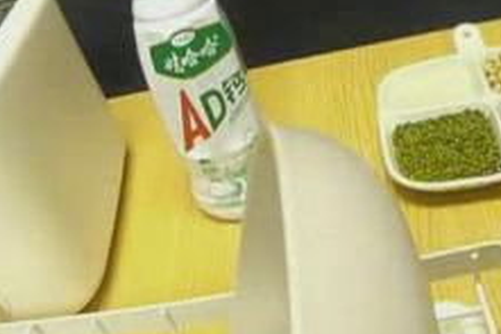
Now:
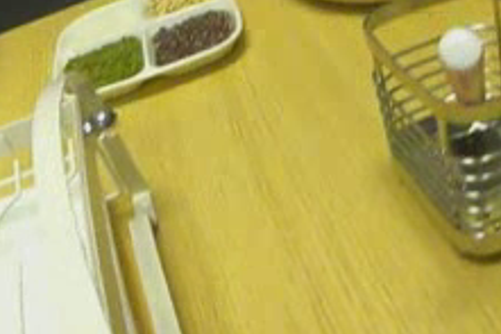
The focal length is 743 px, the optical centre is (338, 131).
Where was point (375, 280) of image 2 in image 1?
out of view
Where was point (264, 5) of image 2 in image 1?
out of view
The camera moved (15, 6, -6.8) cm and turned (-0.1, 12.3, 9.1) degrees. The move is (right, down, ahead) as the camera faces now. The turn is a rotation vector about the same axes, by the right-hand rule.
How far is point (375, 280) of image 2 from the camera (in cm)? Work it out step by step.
Same point in image 1: out of view, so can't triangulate
Estimated depth ≈ 33.1 cm
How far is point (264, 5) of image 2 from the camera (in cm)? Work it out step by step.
Same point in image 1: out of view, so can't triangulate
Estimated depth ≈ 59.9 cm
